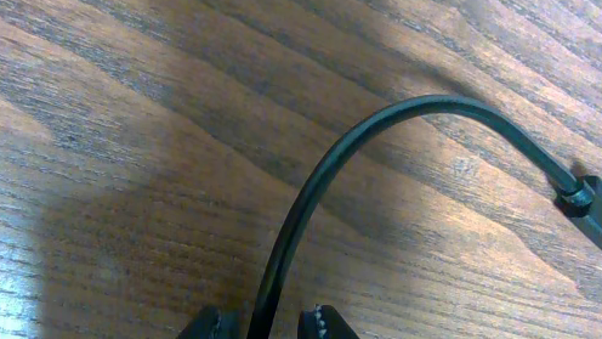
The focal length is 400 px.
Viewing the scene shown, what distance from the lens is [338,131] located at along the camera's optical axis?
0.11 meters

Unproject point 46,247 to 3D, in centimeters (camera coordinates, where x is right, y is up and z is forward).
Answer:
(-5.7, -1.7, 8.3)

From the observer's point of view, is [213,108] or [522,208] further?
[522,208]

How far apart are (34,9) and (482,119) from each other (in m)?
0.12

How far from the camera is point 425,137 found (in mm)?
115

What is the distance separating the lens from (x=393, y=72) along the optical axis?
0.369 ft

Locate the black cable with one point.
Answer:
[359,139]

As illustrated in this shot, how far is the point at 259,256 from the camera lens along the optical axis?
9.9 centimetres

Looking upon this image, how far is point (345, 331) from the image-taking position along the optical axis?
0.08 m

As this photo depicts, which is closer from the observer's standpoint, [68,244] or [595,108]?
[68,244]

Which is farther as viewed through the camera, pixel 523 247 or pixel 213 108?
pixel 523 247

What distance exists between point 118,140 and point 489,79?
10.6 cm

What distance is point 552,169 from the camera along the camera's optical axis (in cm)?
12.9

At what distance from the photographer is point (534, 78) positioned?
12.9cm

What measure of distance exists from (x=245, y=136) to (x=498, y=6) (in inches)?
3.44

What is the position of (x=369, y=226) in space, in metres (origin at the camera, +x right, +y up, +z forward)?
(0.018, -0.016, 0.109)

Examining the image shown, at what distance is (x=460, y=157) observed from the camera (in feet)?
0.39
